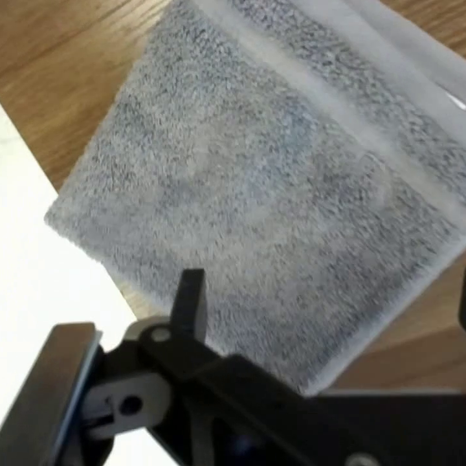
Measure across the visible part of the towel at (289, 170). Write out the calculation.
Real span: about 19.2 cm
Edges: (134, 66), (440, 272)
Span in the image = sqrt((440 - 134)^2 + (272 - 66)^2) = 369 px
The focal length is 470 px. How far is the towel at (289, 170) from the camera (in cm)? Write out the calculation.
Distance = focal length * real span / span in the image = 470 * 19.2 / 369 = 24.5 cm
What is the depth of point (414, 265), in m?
0.24
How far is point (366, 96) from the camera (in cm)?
22.8
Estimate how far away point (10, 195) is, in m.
1.18
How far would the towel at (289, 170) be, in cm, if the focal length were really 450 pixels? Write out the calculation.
Distance = focal length * real span / span in the image = 450 * 19.2 / 369 = 23.4 cm
